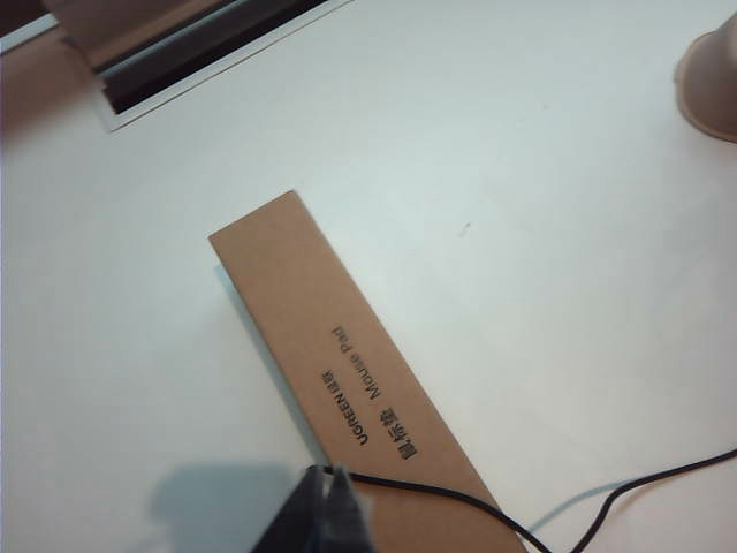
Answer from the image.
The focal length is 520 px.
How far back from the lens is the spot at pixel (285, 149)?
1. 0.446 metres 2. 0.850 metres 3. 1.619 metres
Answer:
1
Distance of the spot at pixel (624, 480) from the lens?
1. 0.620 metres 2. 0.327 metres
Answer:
2
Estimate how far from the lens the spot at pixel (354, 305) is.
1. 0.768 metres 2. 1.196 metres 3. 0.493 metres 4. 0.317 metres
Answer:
4
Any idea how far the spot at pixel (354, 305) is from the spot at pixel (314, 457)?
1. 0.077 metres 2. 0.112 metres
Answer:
2
